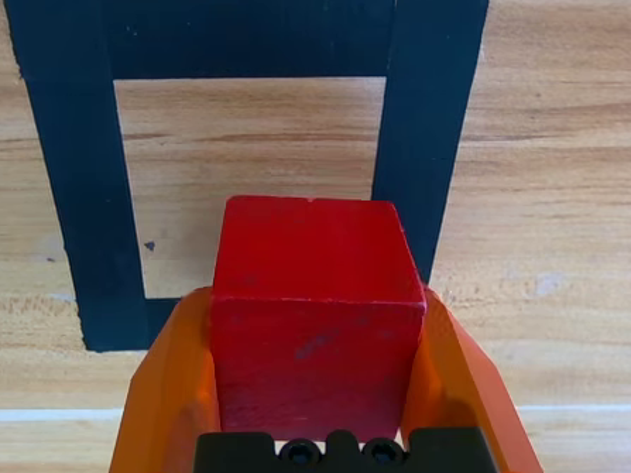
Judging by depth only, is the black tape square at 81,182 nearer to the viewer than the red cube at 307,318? no
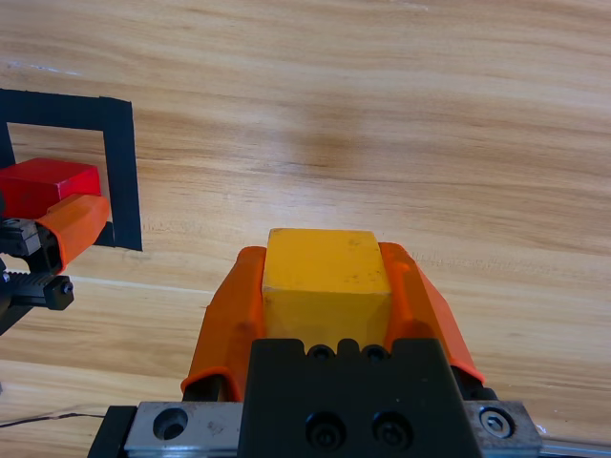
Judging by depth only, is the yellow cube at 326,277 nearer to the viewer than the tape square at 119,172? yes
